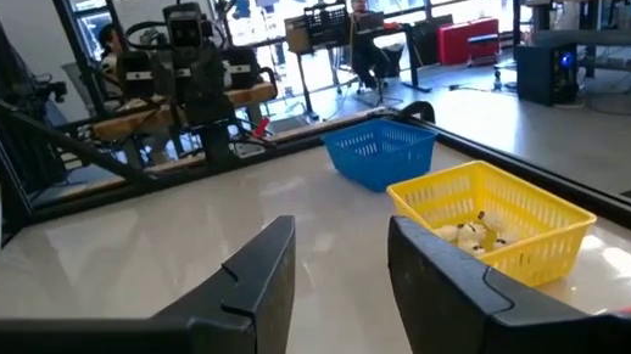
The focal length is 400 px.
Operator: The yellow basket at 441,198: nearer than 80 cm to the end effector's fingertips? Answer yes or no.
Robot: Yes
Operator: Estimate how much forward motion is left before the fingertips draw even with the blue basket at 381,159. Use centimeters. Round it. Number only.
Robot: 39
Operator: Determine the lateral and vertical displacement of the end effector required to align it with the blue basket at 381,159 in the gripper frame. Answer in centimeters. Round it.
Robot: right 8; down 11
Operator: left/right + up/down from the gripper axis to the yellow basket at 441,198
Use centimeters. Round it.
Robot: right 12; down 12
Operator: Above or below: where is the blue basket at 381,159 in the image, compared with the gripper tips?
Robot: Above
